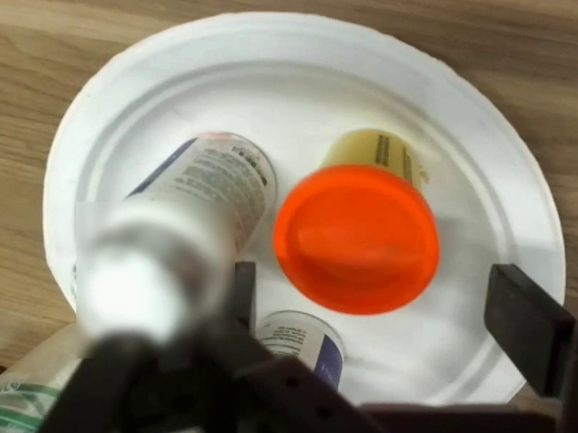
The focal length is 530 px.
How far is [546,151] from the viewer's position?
0.189 m

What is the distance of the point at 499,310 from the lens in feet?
0.567

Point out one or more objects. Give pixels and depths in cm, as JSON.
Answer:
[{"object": "white plate", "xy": [274, 39], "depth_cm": 17.1}]

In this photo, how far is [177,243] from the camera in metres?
0.158

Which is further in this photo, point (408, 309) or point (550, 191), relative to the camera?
point (408, 309)

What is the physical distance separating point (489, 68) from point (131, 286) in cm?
13.7

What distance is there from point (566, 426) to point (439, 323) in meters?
0.151

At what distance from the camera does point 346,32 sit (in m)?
0.164

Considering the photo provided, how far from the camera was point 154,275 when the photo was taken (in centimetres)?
14.9

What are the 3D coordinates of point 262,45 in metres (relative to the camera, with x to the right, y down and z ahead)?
(-0.009, -0.057, 0.174)

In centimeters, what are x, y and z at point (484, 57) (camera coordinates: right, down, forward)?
(6.6, -5.4, 17.9)

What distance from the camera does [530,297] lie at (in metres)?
0.152

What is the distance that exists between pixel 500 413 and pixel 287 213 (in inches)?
3.31

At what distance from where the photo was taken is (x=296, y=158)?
8.35 inches

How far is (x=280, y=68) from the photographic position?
0.594 ft

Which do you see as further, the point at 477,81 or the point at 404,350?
the point at 404,350

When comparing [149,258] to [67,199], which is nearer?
[149,258]

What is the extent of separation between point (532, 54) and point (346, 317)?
0.135 metres
